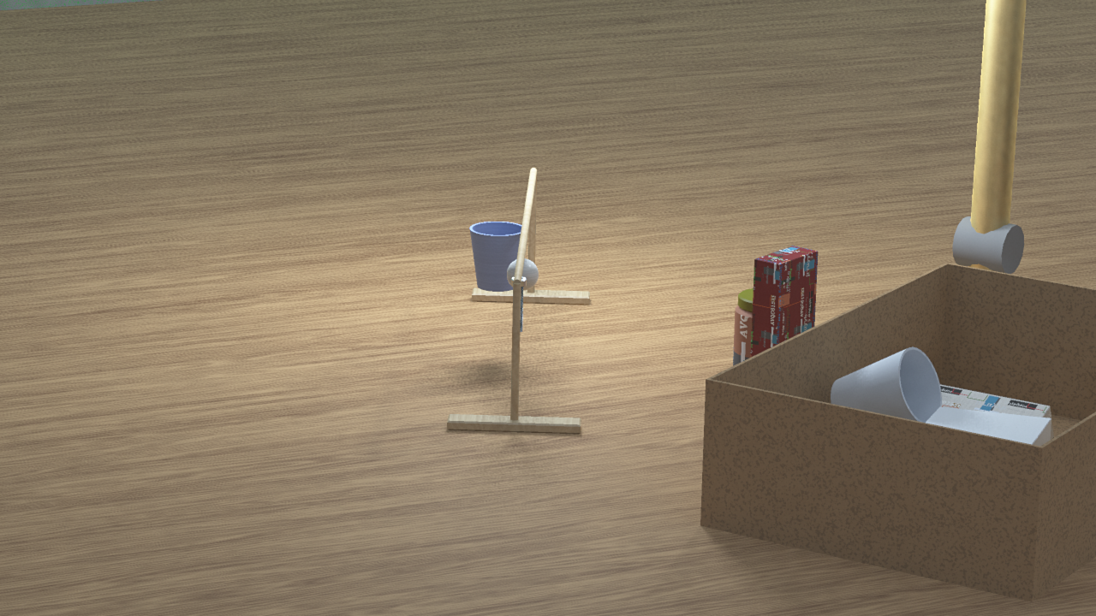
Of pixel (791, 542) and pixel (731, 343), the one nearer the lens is pixel (791, 542).
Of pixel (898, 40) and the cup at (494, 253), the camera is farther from pixel (898, 40).
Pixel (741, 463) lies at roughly 3.66 m from the camera.
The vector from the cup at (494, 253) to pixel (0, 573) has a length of 0.94 m.
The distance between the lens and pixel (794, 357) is 3.82 m.
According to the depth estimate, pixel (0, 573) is 3.51 m from the camera.
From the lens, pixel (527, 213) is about 4.27 m away.
